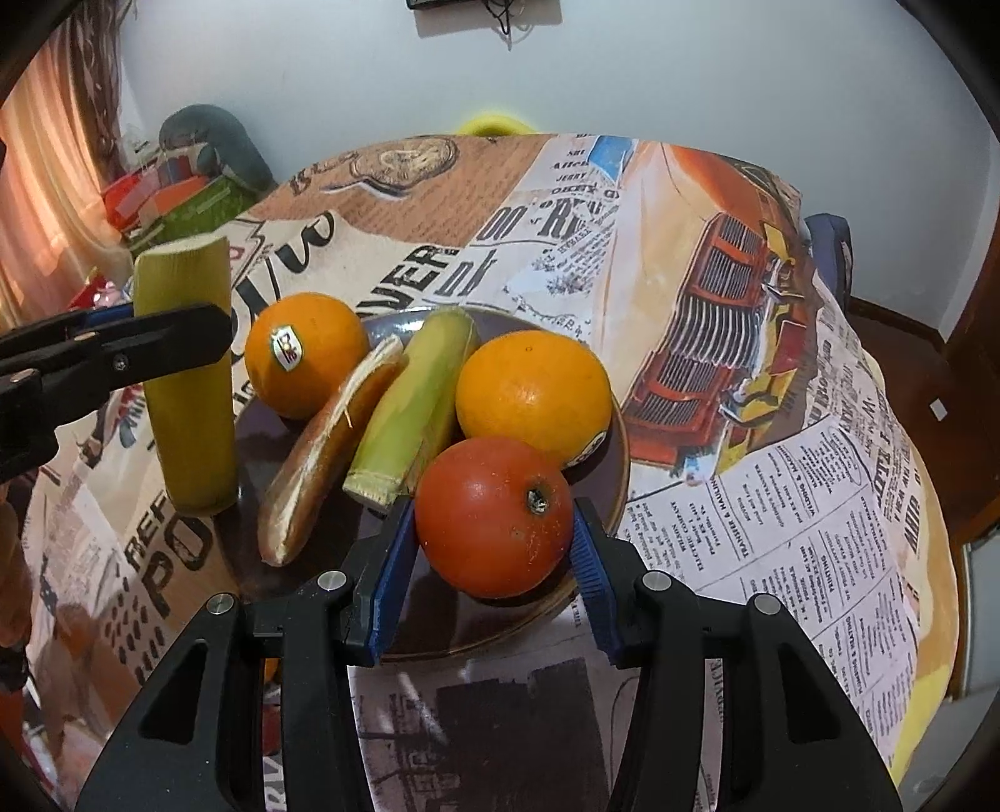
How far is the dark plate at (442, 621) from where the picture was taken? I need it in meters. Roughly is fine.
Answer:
0.12
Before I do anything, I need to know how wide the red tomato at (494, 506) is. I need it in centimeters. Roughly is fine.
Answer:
4
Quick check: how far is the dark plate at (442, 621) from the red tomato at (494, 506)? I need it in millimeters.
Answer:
52
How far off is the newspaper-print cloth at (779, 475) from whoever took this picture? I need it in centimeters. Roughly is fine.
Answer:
14
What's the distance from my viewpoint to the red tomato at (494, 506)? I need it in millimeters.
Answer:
97
